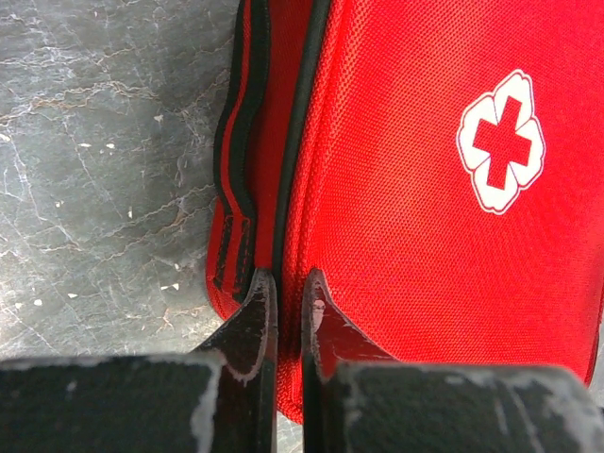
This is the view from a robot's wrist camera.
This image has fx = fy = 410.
the spot at (x=360, y=345) depth (from camera) = 8.1 cm
farther item, the spot at (x=57, y=117) vs the spot at (x=339, y=154) = the spot at (x=57, y=117)
depth of the spot at (x=280, y=271) = 12.8 cm
the spot at (x=479, y=389) z distance from camera = 3.2 cm
the spot at (x=438, y=110) distance to camera = 16.7 cm
the spot at (x=249, y=423) z-depth = 5.3 cm
